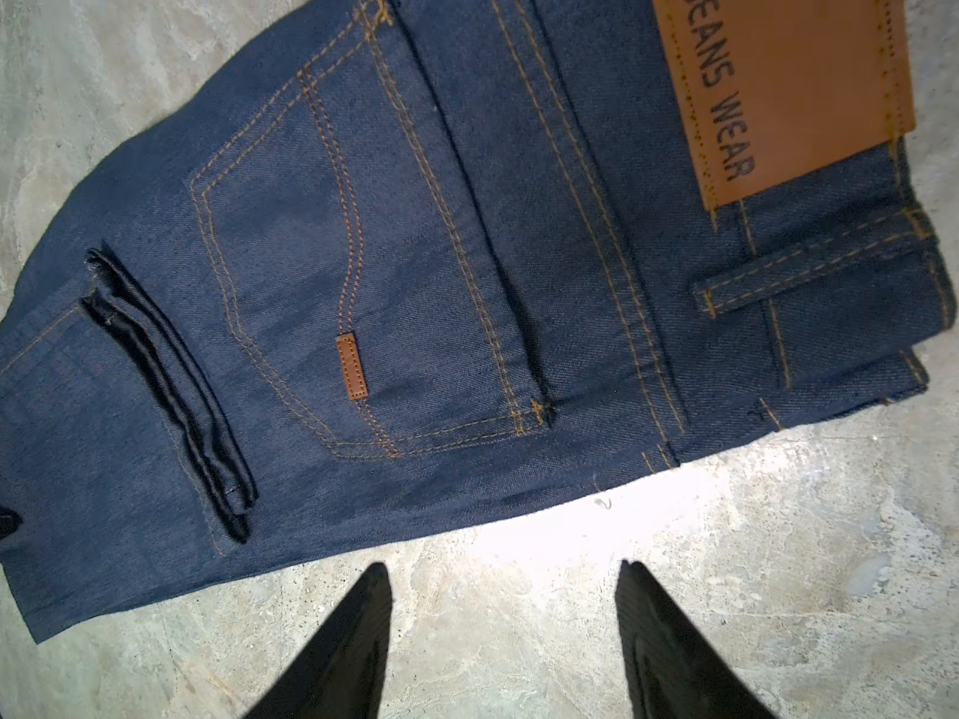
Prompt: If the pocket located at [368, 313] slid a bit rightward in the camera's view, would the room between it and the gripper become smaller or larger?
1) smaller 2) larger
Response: 1

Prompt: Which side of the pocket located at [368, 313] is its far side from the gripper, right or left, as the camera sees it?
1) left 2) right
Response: 1

